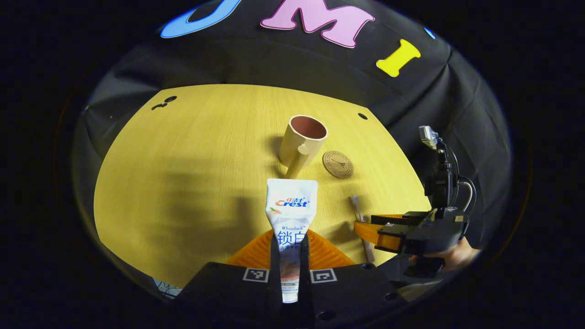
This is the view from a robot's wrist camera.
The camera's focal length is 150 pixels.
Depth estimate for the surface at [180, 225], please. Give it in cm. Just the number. 18.1
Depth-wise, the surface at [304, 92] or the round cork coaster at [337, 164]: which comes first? round cork coaster at [337, 164]
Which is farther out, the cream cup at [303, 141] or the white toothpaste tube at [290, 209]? cream cup
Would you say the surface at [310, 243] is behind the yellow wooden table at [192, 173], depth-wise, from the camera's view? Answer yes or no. no
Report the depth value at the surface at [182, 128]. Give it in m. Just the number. 0.297
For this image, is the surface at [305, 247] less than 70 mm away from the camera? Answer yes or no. no
